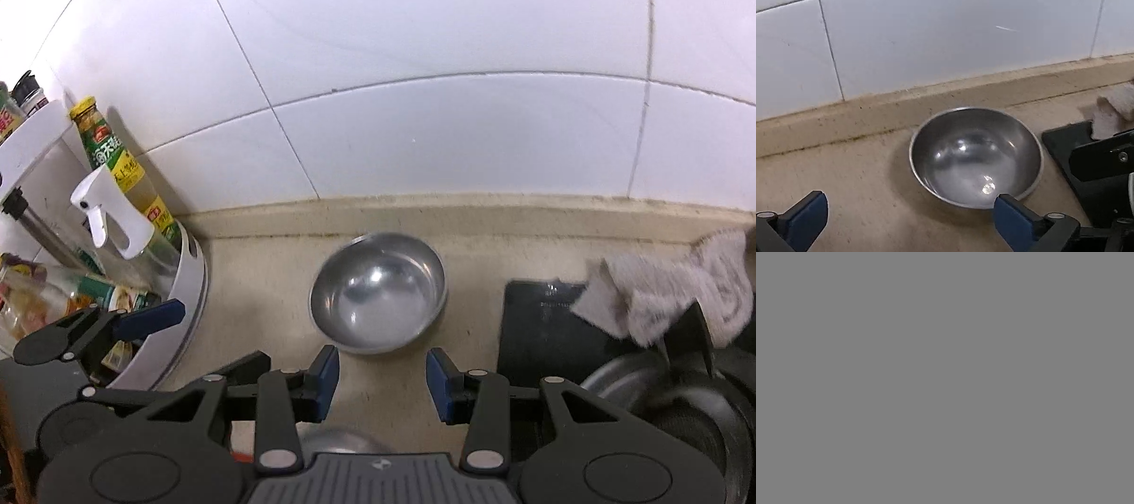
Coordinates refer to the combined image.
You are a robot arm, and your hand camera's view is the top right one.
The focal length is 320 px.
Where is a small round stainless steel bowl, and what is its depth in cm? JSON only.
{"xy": [976, 162], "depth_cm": 29.6}
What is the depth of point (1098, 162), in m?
0.139
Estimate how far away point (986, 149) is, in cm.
29.6
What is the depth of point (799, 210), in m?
0.115
